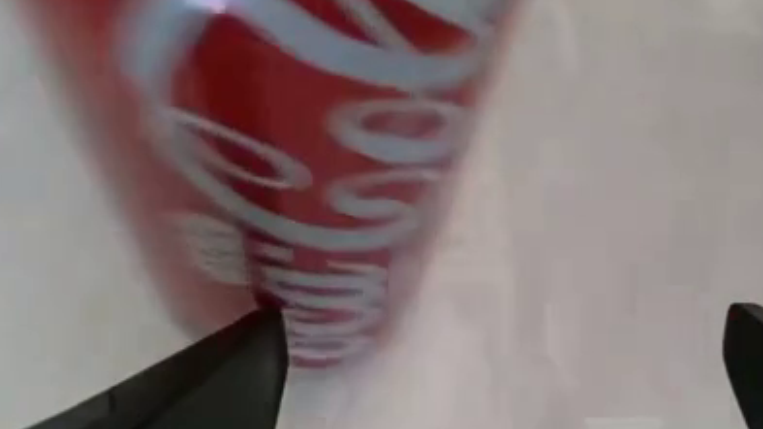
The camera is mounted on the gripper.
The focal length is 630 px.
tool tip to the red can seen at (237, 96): 6 centimeters
